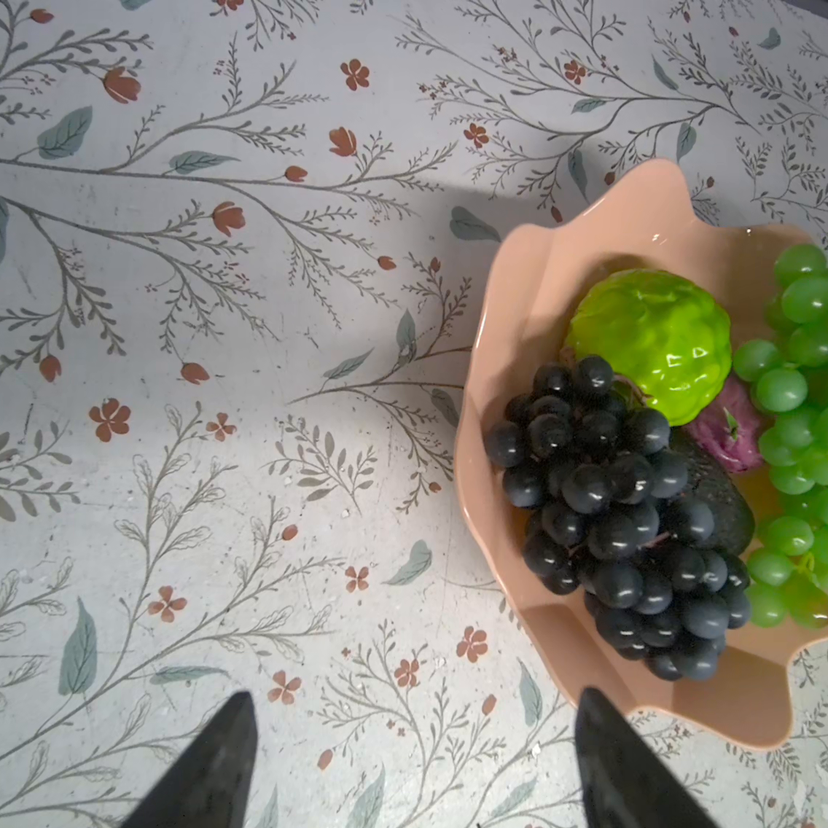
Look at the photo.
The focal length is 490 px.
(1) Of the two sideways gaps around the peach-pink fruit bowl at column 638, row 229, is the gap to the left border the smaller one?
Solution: no
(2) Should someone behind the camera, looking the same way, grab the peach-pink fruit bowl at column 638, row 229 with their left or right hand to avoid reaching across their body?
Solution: right
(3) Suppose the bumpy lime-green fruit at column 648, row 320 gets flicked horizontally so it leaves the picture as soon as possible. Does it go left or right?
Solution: right
